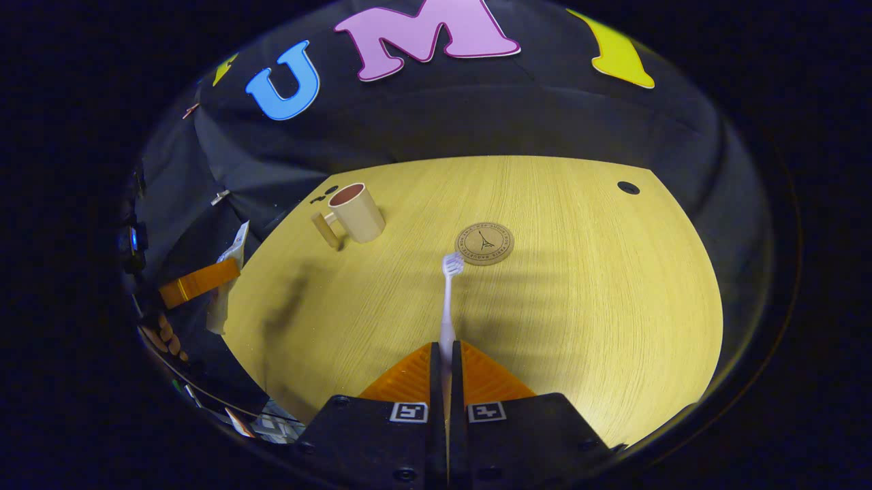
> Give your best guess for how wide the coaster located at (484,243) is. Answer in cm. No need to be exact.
Roughly 9 centimeters
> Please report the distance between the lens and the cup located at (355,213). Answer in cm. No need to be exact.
Roughly 36 centimeters
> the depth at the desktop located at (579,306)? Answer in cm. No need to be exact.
Roughly 23 centimeters
